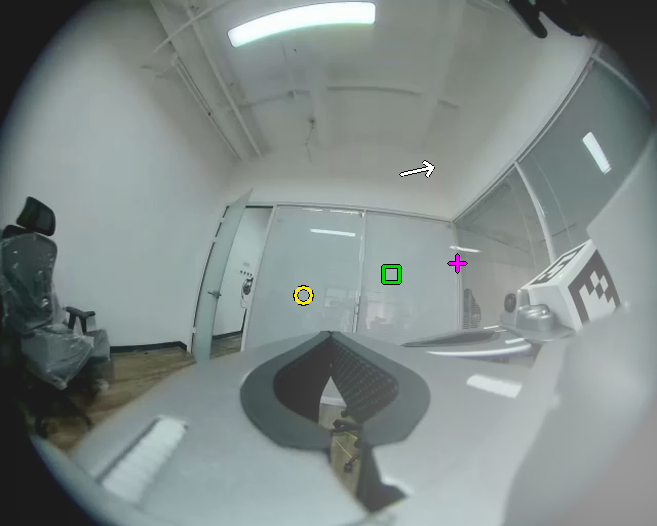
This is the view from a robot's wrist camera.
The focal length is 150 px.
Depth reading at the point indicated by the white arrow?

1.91 meters

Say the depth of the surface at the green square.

1.61 meters

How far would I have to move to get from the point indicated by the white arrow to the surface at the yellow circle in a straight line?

2.60 meters

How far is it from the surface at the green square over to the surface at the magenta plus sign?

0.88 meters

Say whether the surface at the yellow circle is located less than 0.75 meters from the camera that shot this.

no

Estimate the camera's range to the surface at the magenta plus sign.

1.56 meters

